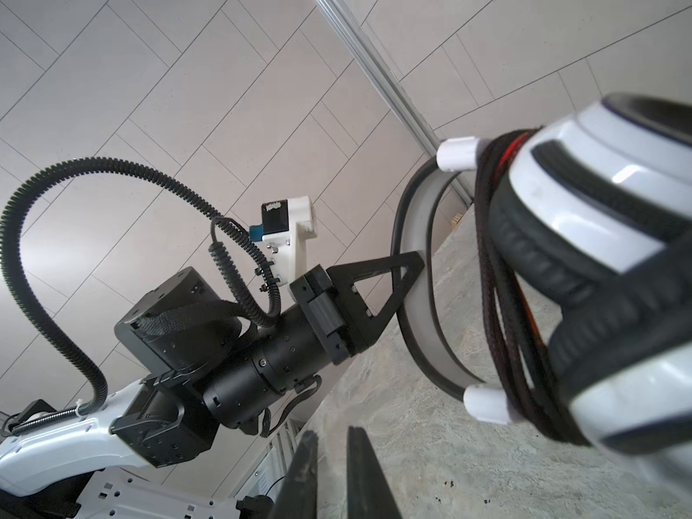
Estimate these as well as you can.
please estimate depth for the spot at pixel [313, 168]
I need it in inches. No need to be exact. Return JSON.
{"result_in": 27}
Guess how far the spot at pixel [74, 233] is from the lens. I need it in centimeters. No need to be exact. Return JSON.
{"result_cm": 55}
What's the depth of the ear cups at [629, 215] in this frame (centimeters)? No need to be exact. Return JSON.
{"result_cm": 7}
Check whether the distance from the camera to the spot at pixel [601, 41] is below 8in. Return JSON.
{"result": false}
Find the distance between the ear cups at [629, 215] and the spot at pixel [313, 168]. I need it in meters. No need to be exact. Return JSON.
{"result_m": 0.67}
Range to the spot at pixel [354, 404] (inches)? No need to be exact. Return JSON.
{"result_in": 23}
